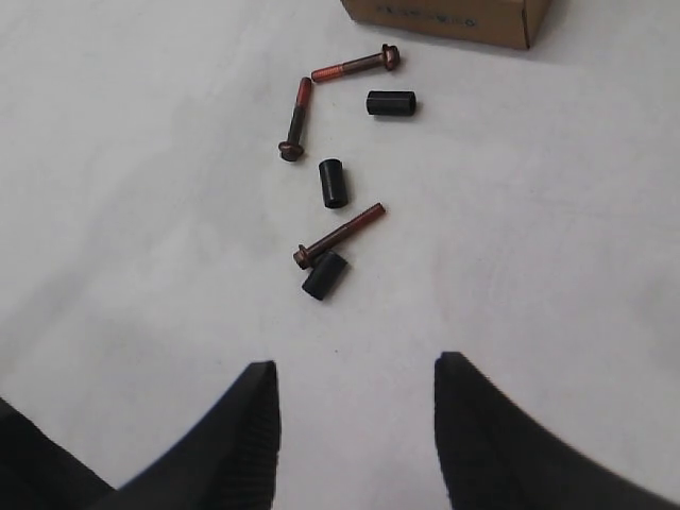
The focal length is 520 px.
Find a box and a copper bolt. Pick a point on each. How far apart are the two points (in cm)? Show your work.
Box: pixel (508, 23), depth ≈ 32.7 cm
Copper bolt: pixel (291, 149), depth ≈ 38.2 cm
Offset across the image ≈ 15.6 cm
Depth offset = 38.2 - 32.7 = 5.5 cm
Distance = √(offset across the image² + depth offset²) = √(15.6² + 5.5²) = 16.5 cm
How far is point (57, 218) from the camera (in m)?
0.478
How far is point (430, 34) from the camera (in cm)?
37.4
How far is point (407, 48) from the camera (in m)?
0.379
